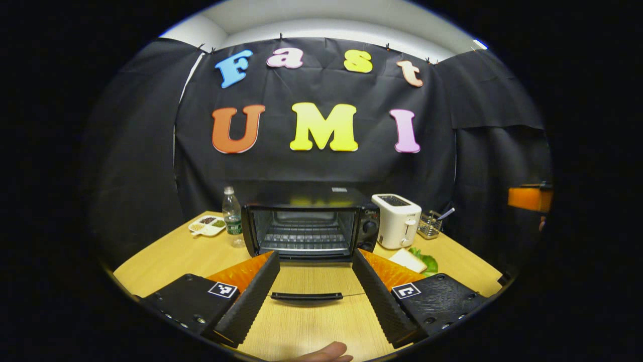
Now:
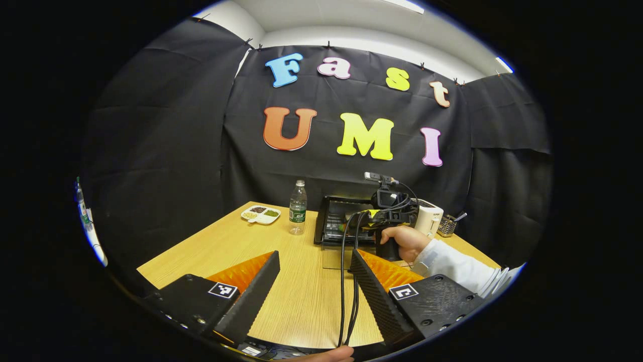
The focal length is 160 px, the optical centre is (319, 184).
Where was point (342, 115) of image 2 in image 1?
[294, 107]
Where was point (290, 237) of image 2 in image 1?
[231, 250]
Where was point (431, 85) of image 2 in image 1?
[398, 64]
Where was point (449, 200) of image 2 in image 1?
[433, 191]
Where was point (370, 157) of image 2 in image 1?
[330, 149]
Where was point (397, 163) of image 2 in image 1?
[364, 153]
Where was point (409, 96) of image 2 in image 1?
[372, 78]
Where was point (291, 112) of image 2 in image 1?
[238, 111]
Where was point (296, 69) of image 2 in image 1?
[245, 66]
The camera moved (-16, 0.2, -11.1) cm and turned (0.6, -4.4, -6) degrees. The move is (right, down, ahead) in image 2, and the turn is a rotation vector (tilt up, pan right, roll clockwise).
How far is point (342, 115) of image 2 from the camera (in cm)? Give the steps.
Same point in image 1: (294, 107)
Lens distortion: too large to triangulate
Estimated depth ≈ 83.6 cm
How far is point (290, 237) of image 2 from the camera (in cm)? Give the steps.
Same point in image 1: (231, 250)
Lens distortion: too large to triangulate
Estimated depth ≈ 51.2 cm
